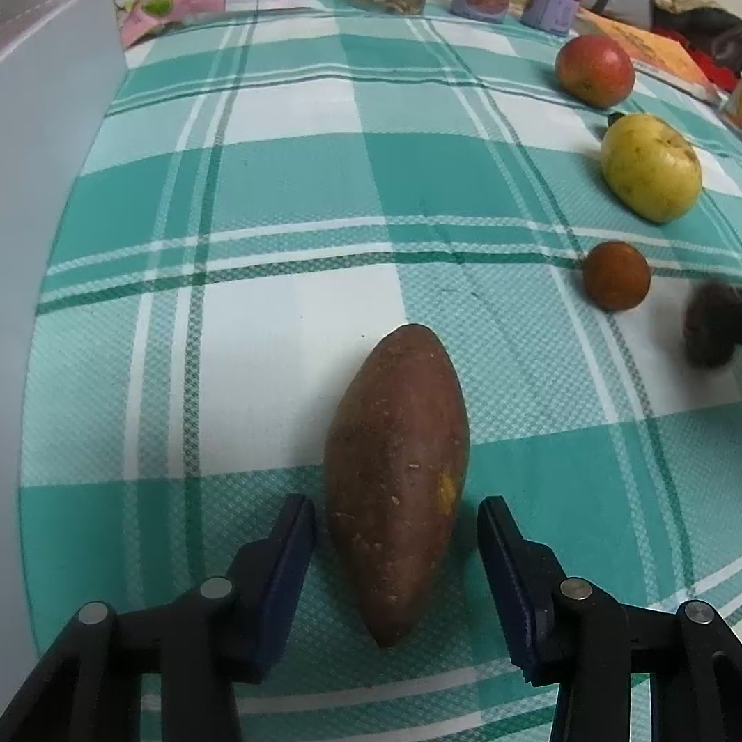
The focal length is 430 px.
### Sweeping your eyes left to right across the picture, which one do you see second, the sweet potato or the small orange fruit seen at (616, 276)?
The small orange fruit.

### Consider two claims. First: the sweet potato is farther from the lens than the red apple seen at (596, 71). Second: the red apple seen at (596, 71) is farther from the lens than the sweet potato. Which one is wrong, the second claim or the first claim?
The first claim.

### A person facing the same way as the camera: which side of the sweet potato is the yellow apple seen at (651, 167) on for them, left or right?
Right.

